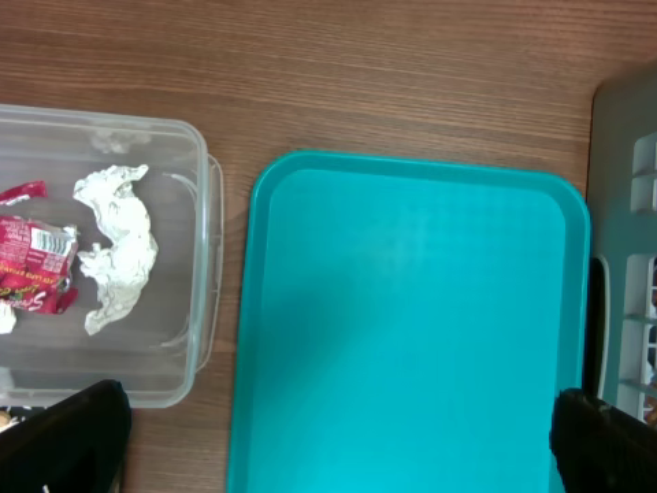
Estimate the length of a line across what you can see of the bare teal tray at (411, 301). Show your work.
Physical size ≈ 30.6 cm
Edges: (240, 319), (582, 346)
Size in pixels = √((582 - 240)² + (346 - 319)²) = 343 px
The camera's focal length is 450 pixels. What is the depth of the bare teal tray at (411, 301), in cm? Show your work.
Distance = focal length · physical size / size in pixels = 450 · 30.6 / 343 = 40.1 cm
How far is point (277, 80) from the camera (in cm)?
39.7
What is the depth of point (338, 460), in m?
0.390
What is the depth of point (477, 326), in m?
0.404
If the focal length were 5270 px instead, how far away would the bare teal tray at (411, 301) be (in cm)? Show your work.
Distance = focal length · physical size / size in pixels = 5270 · 30.6 / 343 = 470.2 cm
